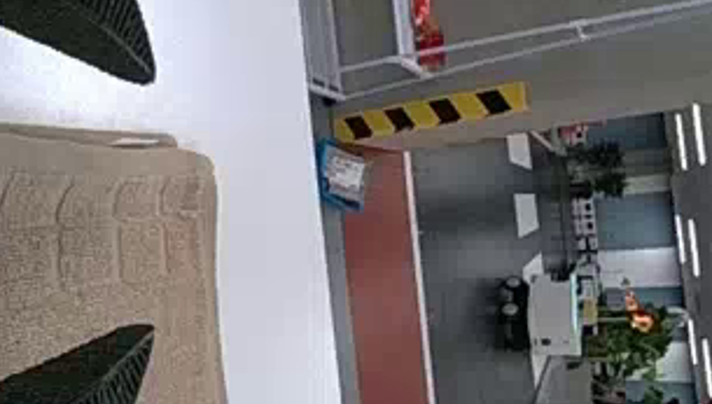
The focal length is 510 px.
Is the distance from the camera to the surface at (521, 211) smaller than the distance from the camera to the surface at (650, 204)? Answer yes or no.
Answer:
yes
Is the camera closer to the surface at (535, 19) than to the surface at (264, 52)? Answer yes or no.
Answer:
no
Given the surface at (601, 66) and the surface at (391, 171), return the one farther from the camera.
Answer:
the surface at (391, 171)
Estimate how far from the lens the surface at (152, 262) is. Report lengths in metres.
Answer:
0.27 meters
